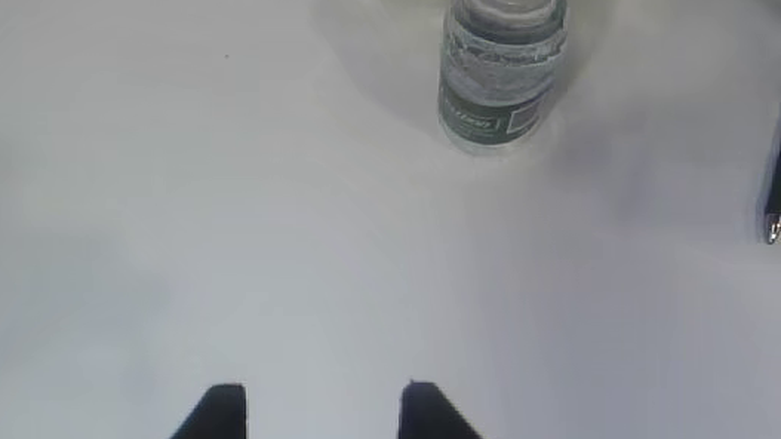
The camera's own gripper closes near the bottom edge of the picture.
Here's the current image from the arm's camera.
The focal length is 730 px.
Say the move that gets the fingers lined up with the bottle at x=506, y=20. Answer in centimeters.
8.1 to the right / 5.0 up
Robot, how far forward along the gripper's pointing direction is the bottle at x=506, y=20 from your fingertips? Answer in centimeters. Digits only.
22.6
